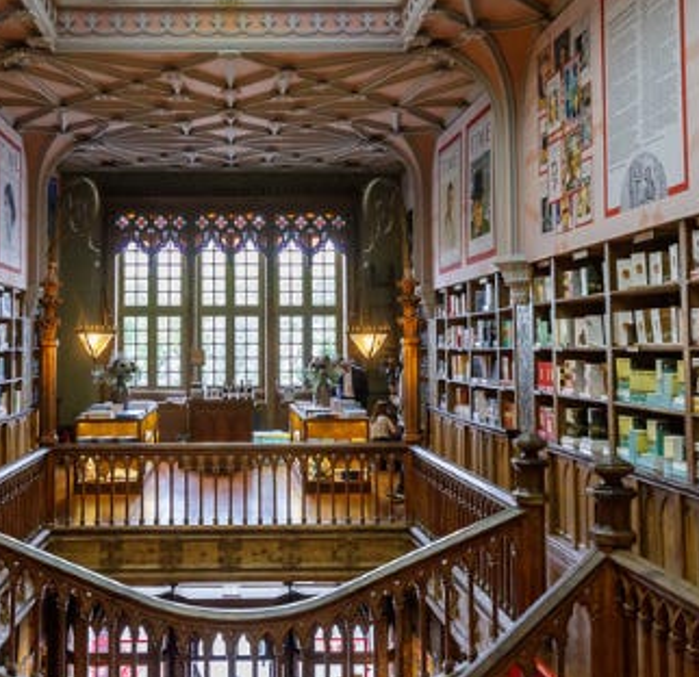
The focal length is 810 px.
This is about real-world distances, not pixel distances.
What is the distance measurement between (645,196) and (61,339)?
1177 cm

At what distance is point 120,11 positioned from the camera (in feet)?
27.4

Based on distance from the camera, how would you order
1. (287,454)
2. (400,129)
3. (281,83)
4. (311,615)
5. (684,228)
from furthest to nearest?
(400,129) → (281,83) → (287,454) → (684,228) → (311,615)

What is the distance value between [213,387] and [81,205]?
441 cm

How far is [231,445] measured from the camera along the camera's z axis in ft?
25.1

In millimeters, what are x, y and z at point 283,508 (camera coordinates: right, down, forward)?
(-757, 1861, 8956)

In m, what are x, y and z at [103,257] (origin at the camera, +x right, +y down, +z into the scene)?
(-4.86, -1.60, 15.38)

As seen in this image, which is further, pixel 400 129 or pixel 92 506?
pixel 400 129

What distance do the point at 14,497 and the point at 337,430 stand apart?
4508mm

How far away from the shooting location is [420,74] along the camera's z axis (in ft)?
32.9

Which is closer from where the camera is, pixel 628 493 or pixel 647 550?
pixel 628 493

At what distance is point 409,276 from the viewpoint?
11.3 meters

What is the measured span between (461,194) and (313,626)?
7753mm

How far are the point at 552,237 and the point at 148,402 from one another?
8510mm

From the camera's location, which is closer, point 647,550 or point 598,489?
point 598,489

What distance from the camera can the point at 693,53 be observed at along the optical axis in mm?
5598

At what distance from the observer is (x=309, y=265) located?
1622 cm

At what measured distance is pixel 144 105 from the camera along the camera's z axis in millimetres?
10831

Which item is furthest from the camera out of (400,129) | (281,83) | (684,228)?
(400,129)

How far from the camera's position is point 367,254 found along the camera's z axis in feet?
52.5

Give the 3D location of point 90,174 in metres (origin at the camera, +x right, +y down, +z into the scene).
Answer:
(-5.07, -3.20, 15.15)

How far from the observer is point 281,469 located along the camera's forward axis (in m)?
10.6

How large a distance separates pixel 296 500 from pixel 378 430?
5.44ft
